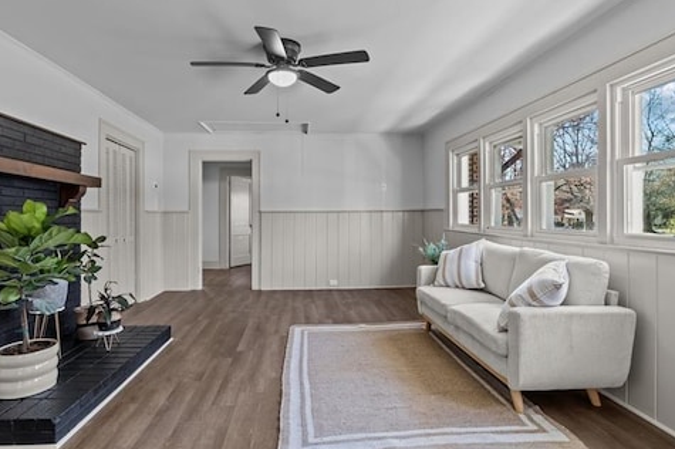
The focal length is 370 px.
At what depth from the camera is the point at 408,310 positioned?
4.60 metres

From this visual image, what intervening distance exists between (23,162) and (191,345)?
75.1 inches

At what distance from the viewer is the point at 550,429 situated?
6.77 ft

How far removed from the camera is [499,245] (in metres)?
3.59

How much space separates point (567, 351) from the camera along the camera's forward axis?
2.16m

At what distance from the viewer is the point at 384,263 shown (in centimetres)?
599

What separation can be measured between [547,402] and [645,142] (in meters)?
1.71

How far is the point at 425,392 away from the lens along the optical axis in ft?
8.04

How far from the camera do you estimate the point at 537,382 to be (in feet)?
7.14

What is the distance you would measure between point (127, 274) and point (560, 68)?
16.3ft

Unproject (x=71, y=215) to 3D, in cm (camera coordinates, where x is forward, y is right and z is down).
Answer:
(314, -233, -8)

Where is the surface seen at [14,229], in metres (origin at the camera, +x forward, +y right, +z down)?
(2.03, -1.84, 0.03)

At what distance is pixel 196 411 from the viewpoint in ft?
7.17

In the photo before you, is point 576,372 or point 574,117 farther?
point 574,117

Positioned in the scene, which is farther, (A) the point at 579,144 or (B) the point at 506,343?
(A) the point at 579,144

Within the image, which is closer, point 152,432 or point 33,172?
point 152,432

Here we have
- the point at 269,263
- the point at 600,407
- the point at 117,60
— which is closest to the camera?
the point at 600,407

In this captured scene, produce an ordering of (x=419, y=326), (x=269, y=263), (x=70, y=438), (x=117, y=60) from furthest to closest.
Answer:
(x=269, y=263)
(x=419, y=326)
(x=117, y=60)
(x=70, y=438)

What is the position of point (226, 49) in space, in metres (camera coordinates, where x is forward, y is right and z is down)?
(2.76, -0.85, -1.33)

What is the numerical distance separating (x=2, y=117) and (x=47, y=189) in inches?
27.0

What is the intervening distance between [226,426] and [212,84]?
2.94 m

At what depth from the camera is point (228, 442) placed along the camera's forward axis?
1.90 meters

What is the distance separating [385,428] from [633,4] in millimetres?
2815
